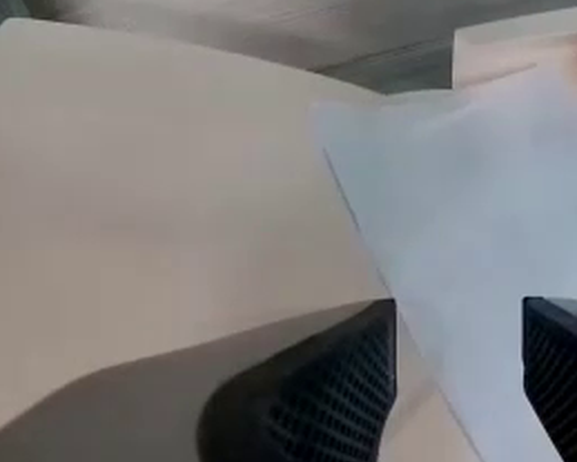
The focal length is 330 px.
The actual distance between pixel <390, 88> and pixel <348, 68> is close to 5.3 cm.
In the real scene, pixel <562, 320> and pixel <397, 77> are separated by 29.3 cm, point to point.
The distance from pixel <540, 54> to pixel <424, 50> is 11.9 cm.
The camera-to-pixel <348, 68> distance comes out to 28.6 cm.
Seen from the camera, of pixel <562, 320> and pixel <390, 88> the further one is pixel <390, 88>.
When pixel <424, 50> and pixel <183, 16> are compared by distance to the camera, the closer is pixel <183, 16>.
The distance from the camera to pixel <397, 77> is 29.7 cm.
